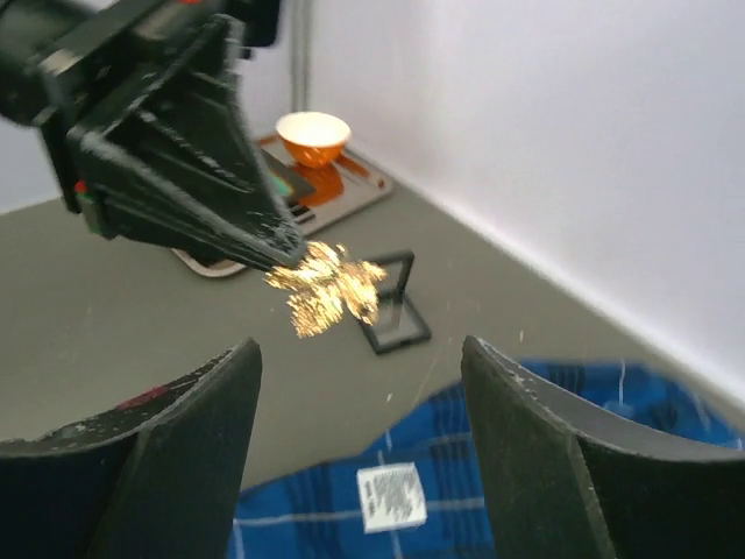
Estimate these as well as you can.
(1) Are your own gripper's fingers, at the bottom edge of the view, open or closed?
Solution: Open, with nothing between them
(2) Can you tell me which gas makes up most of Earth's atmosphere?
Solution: Nitrogen
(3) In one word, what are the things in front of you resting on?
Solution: Table
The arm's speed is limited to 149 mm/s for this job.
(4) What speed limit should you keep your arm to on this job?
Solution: My arm should stay at or below 149 mm/s.
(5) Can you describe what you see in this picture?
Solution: A second dark gripper holds a shiny gold object over a grey surface, with a black frame, an orange bowl on a tray, and a blue plaid cloth with a white square on it nearby.
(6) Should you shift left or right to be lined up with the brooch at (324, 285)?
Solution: Left.
